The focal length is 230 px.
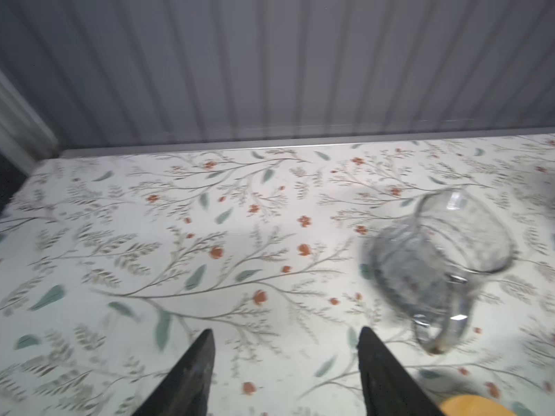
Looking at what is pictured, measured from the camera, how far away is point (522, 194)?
33.8 centimetres

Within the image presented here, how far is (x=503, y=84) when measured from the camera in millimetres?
392

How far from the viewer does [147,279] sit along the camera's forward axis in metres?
0.267

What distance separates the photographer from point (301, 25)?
314 millimetres

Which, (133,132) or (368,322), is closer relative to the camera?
(368,322)

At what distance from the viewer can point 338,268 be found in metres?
0.273

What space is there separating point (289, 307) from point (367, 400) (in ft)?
0.562

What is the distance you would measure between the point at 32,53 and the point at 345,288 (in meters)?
0.489

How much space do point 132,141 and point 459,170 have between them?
0.560 meters

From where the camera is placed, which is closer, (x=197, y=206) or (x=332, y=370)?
(x=332, y=370)

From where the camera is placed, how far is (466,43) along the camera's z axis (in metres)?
0.343

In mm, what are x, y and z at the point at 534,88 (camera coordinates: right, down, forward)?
(462, -200, 403)

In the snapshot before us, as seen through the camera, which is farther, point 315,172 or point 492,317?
point 315,172

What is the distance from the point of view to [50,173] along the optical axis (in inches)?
14.28

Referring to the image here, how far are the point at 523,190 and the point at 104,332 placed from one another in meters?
0.572

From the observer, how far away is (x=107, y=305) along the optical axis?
251 mm

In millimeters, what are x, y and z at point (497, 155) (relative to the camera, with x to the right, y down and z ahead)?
(379, -85, 388)
